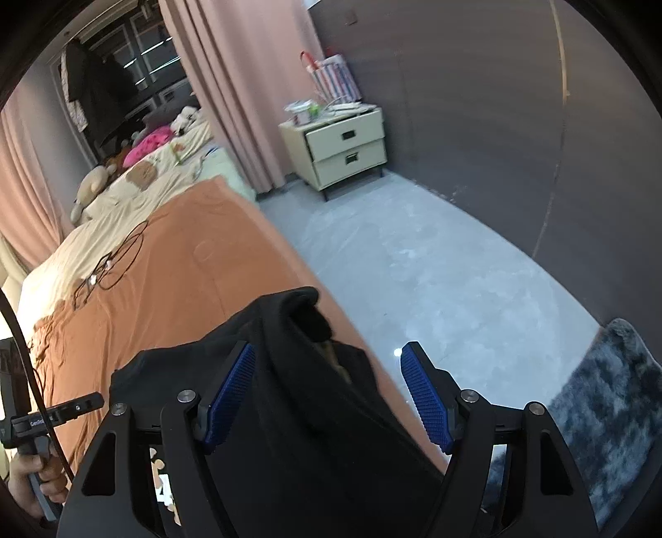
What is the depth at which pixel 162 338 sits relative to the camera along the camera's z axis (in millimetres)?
319

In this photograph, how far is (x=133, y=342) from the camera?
12.77 inches

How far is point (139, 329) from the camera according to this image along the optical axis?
1.117 feet

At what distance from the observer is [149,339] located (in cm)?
32.2
